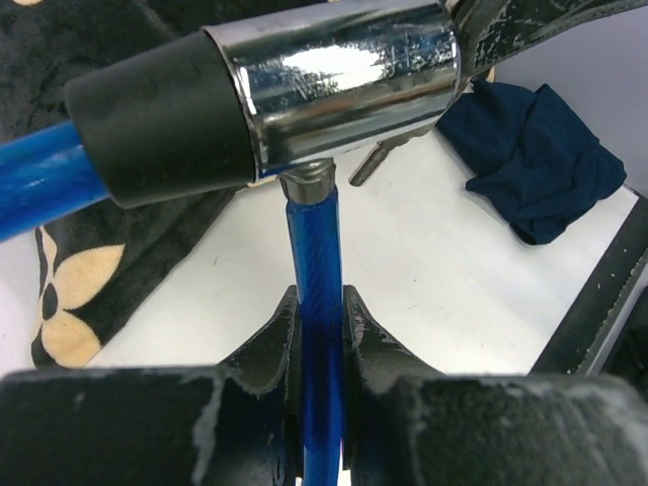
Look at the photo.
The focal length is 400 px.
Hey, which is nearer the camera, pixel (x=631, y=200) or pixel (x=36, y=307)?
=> pixel (x=36, y=307)
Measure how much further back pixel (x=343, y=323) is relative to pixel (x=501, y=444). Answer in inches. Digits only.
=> 2.9
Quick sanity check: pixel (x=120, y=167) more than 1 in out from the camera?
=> Yes.
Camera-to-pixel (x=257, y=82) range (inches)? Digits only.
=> 2.5
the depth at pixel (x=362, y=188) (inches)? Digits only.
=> 19.3
